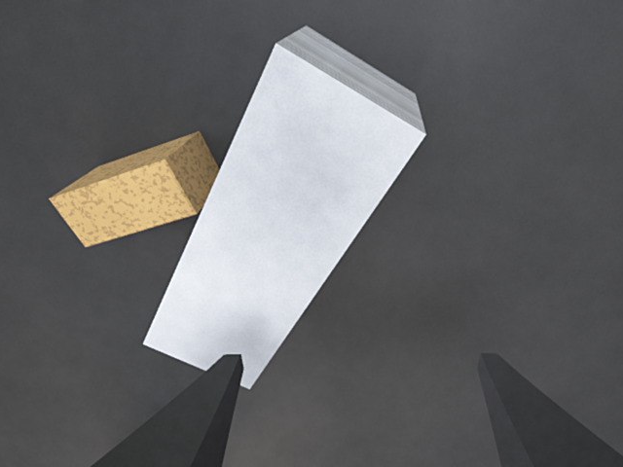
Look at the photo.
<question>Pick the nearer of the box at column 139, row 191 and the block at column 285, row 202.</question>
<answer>the block</answer>
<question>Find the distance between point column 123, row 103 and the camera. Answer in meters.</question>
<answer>0.228 m</answer>
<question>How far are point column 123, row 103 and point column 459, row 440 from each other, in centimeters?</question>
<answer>32.7 cm</answer>
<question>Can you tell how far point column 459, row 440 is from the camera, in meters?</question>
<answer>0.327 m</answer>
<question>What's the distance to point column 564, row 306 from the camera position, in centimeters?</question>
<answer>25.1 cm</answer>
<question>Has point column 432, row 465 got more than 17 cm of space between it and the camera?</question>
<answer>yes</answer>
